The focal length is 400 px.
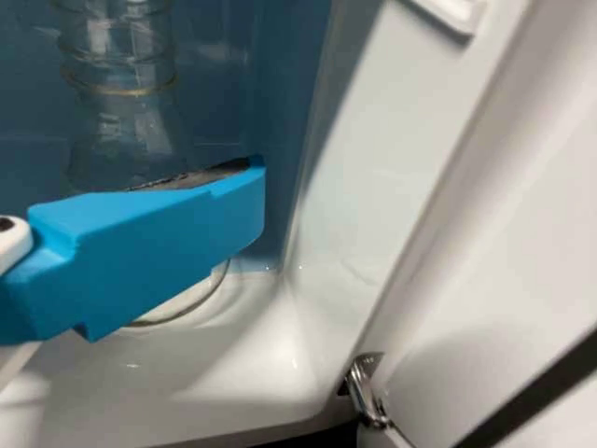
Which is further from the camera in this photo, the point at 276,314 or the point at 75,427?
the point at 276,314

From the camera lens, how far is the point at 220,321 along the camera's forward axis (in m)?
0.173

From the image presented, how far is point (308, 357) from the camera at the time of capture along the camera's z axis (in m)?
0.166

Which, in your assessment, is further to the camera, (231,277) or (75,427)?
(231,277)

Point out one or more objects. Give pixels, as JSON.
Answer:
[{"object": "clear glass flask", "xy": [119, 112]}]

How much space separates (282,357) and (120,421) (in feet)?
0.200

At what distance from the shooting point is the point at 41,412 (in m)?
0.135

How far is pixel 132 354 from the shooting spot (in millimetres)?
156

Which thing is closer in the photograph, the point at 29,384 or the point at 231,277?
the point at 29,384

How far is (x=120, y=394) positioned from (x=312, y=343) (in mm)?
72

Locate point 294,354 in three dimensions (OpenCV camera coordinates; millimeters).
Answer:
(-2, 54, 167)

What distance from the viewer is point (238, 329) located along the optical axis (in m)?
0.172

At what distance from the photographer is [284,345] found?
0.170 m

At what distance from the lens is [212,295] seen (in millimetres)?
183

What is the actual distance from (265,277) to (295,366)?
0.047 m

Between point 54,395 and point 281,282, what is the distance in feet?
0.321

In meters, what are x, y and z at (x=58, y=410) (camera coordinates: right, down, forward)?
(-0.080, 0.062, 0.136)

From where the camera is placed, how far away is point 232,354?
163 mm
